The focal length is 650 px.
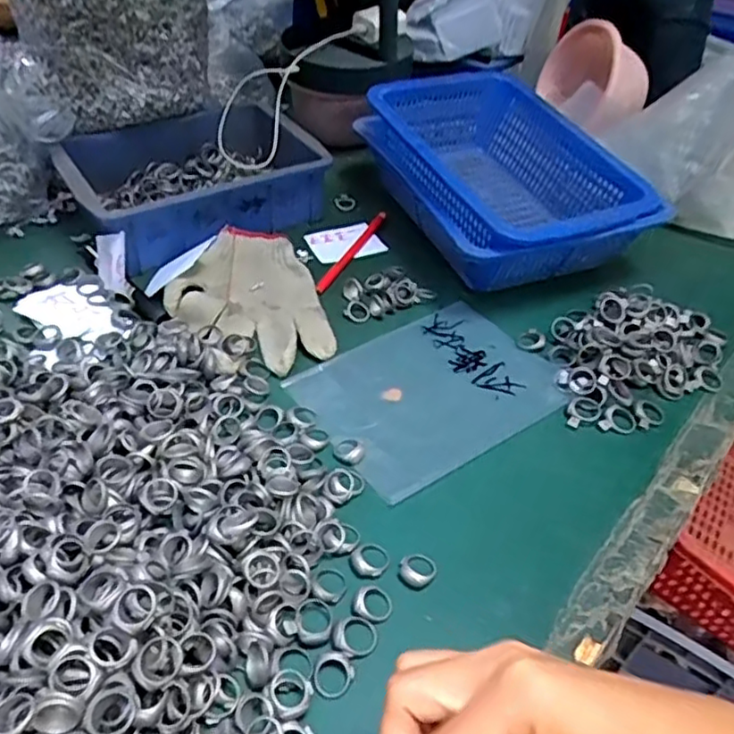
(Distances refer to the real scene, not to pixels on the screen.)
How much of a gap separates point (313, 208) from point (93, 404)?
1.107ft

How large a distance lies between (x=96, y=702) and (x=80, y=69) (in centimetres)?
61.3

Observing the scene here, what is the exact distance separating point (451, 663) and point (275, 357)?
12.89 inches

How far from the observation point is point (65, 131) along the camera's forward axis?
2.250ft

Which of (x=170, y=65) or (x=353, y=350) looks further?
(x=170, y=65)

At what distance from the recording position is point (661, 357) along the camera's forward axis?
0.544 m

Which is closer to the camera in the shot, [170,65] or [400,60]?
[170,65]

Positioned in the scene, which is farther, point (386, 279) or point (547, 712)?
point (386, 279)

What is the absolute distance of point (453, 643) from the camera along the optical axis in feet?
1.229

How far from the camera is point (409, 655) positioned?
26.6 cm

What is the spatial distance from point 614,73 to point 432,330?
47.6 centimetres

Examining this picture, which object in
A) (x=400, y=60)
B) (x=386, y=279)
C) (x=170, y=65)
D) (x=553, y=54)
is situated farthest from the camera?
(x=553, y=54)

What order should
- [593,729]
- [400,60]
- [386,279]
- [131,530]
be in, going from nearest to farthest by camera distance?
1. [593,729]
2. [131,530]
3. [386,279]
4. [400,60]

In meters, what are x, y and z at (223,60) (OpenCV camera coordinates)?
(-0.203, -0.435, 0.921)

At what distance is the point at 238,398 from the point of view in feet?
1.653

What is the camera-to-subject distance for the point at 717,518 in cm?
102.9

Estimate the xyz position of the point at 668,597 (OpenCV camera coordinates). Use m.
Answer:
(0.414, 0.317, 0.893)

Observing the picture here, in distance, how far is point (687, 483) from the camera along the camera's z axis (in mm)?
468

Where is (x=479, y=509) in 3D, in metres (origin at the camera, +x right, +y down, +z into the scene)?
(0.076, 0.096, 0.440)

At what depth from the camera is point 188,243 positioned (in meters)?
0.654

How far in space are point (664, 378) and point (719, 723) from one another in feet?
1.122

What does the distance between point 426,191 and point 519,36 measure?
17.77 inches

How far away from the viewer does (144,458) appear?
0.441m
